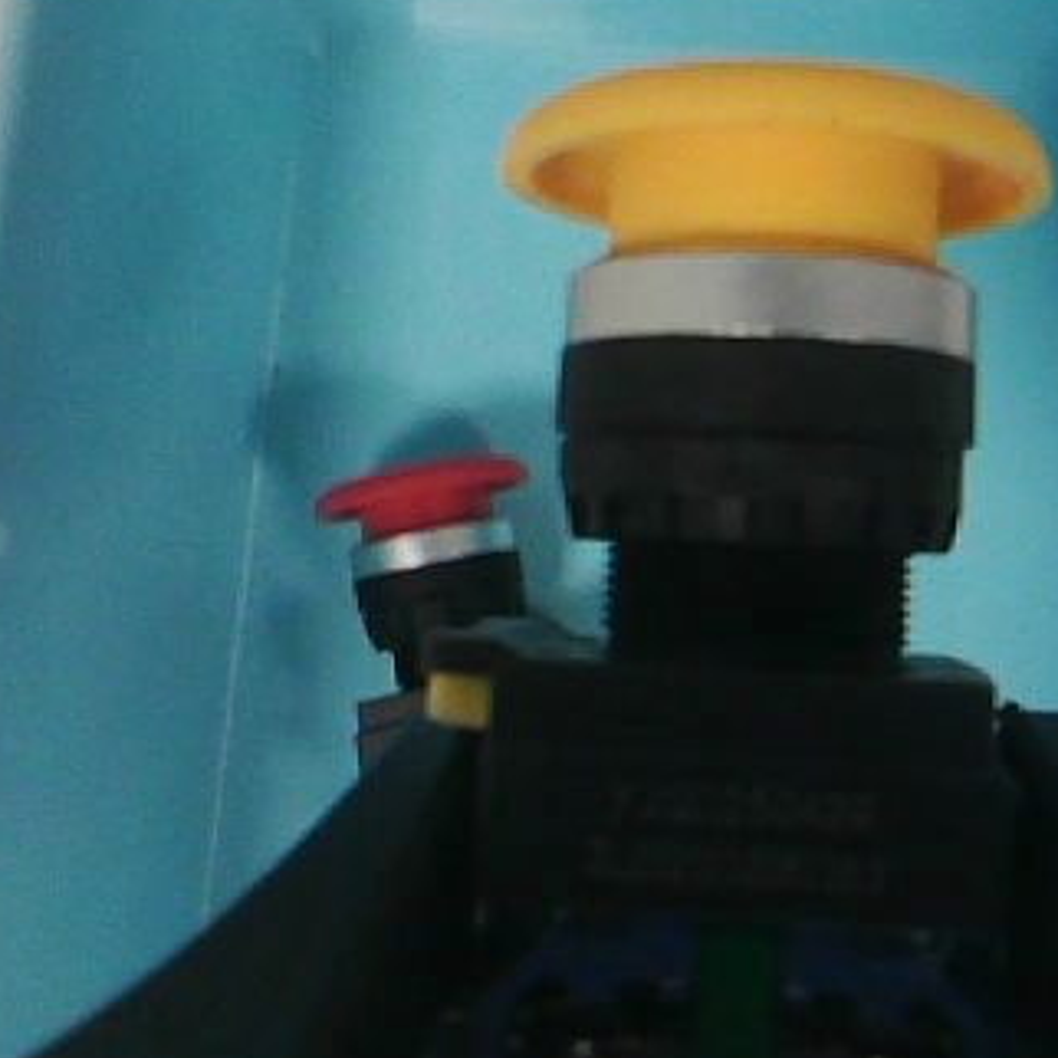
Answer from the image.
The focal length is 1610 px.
Could you tell me how long the yellow button at (711, 156) is in the real world? Measure in m. Return JSON.
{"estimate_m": 0.04}

